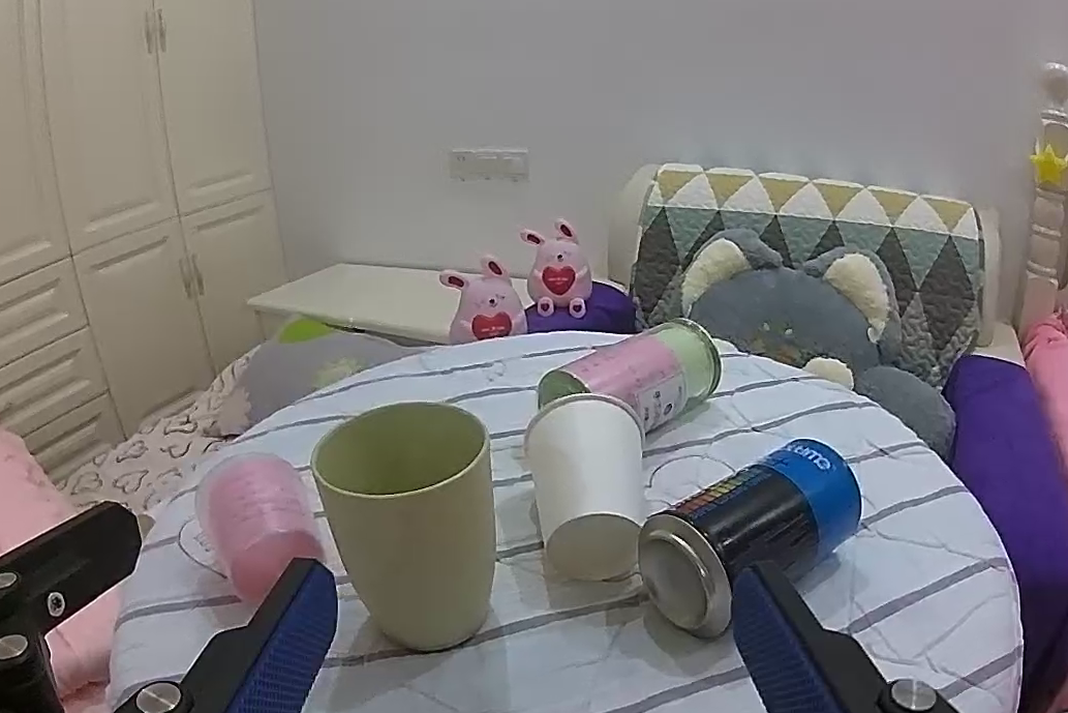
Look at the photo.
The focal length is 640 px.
Putting the white paper cup @ (580, 440) into the spot the pale green cup @ (407, 534) currently occupies means moving it which way in the image, left or right? left
Which way, left or right in the image, would the white paper cup @ (580, 440) be shoved if the pale green cup @ (407, 534) were pushed straight into it? right
